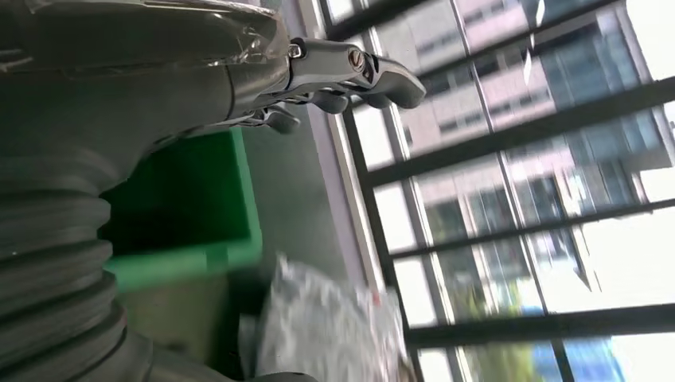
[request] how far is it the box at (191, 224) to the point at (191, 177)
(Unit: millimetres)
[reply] 44
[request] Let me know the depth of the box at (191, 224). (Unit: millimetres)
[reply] 321
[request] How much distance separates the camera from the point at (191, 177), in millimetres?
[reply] 321
